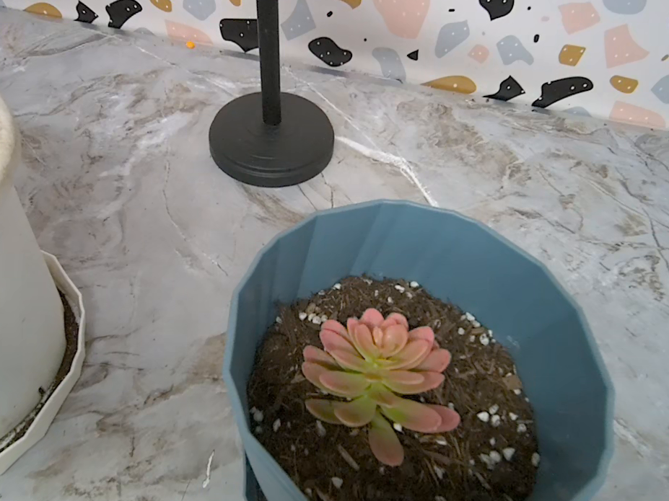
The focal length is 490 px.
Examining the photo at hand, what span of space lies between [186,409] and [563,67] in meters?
0.478

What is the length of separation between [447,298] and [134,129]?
0.326m

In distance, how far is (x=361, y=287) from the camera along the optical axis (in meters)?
0.245

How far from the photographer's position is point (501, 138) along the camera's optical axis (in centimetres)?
47.7

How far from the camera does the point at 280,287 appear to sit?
0.220 metres

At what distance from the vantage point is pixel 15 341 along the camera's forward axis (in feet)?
0.753

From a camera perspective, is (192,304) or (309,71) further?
(309,71)

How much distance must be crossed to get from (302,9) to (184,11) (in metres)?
0.136

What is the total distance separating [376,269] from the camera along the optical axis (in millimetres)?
249

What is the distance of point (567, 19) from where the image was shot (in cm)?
49.2

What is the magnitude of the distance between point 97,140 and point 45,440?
0.254 m

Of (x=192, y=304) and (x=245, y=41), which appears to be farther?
(x=245, y=41)

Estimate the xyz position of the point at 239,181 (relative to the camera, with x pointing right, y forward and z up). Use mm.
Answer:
(-81, 403, 54)

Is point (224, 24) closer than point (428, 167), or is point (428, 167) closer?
point (428, 167)

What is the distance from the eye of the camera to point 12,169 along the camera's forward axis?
0.637 ft

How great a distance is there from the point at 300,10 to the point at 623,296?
0.397 meters

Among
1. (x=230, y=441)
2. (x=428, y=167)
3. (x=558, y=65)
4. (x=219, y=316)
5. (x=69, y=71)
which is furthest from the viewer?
(x=558, y=65)

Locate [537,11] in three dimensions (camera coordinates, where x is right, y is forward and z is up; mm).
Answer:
(191, 493, 213)

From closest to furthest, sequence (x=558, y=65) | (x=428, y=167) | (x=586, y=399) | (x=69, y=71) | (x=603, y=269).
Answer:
(x=586, y=399)
(x=603, y=269)
(x=428, y=167)
(x=69, y=71)
(x=558, y=65)

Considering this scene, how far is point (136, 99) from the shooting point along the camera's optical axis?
459 mm

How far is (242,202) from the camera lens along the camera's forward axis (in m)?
0.389

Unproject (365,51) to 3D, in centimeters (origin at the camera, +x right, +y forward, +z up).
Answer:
(3.1, 54.6, 20.3)

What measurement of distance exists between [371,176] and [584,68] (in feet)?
0.861
